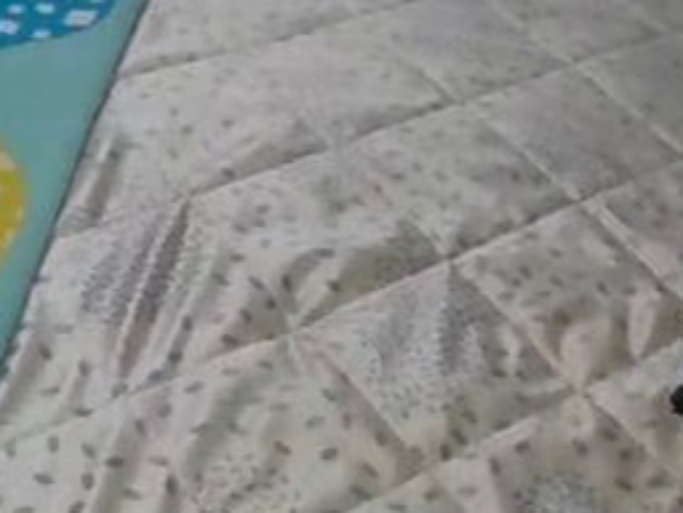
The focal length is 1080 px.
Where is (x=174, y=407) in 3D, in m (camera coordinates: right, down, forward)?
(-0.050, 0.046, 0.322)

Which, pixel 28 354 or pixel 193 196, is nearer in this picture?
pixel 28 354

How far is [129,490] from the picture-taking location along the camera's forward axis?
0.299 meters

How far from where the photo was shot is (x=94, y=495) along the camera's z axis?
295mm

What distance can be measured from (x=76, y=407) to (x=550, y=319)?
0.551 feet

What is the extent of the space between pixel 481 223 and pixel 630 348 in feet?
0.232

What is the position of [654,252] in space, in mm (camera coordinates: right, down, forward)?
(118, 0, 423)

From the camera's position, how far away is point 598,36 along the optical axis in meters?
0.522

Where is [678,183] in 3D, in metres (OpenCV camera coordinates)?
(0.137, -0.029, 0.458)

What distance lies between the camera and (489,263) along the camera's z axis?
0.397m

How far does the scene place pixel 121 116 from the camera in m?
0.405

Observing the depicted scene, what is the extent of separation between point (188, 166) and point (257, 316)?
72 millimetres

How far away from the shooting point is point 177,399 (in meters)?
0.323

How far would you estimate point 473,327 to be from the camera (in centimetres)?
37.3

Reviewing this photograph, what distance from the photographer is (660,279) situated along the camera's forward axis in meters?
0.415

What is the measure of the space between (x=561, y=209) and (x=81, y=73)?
0.191 meters

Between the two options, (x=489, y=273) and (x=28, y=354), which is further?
(x=489, y=273)

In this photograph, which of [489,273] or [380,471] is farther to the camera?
[489,273]

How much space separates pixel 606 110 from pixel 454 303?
0.148 metres

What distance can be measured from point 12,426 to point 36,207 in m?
0.087

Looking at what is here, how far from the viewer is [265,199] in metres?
0.391
